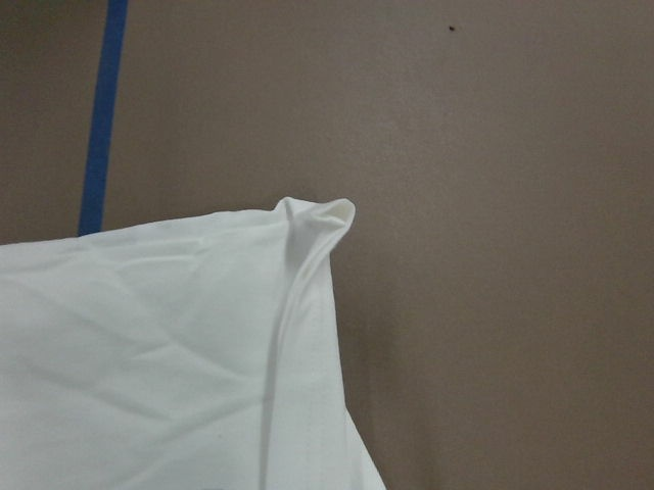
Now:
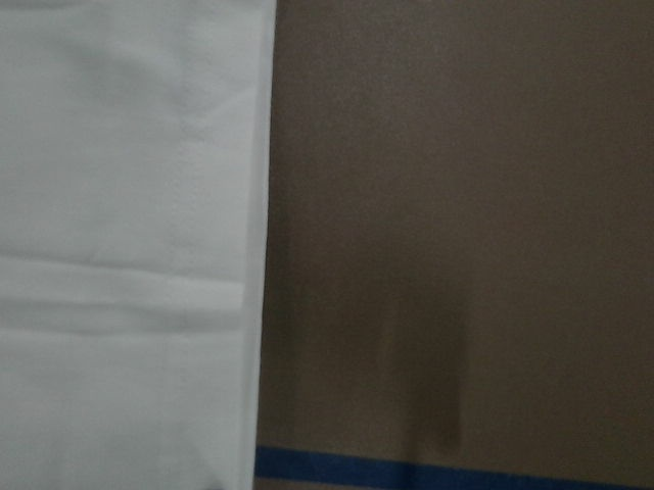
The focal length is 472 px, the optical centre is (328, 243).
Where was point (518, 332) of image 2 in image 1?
out of view
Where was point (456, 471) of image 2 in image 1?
out of view
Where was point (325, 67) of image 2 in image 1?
[450, 368]
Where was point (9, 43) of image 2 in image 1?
[246, 431]
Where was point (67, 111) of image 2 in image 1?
[293, 468]
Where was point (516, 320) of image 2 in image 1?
out of view
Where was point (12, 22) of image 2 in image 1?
[245, 416]
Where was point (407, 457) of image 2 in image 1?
out of view
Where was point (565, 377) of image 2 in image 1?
out of view
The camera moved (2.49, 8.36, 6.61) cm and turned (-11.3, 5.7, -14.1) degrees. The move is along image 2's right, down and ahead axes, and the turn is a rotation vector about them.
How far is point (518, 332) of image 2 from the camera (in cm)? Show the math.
Match in image 1: out of view, so can't triangulate
Depth ~ 17.6 cm
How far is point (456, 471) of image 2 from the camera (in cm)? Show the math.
Match in image 1: out of view, so can't triangulate
Depth ~ 16.7 cm
